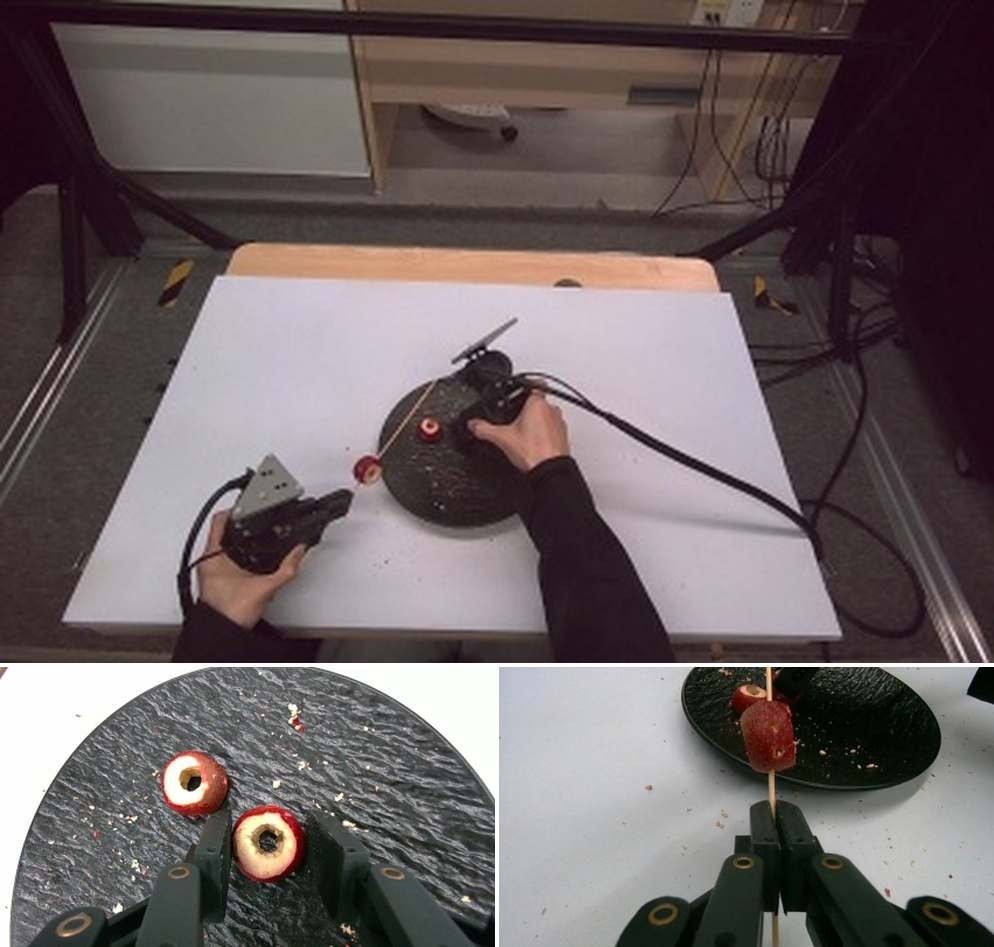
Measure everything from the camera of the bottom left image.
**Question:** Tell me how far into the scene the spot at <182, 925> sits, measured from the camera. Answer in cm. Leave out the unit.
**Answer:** 4.8

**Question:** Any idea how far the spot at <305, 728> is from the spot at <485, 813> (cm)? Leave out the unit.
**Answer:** 7.5

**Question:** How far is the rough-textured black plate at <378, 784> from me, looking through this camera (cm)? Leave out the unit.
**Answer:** 10.6

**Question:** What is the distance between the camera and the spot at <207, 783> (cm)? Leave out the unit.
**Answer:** 10.8

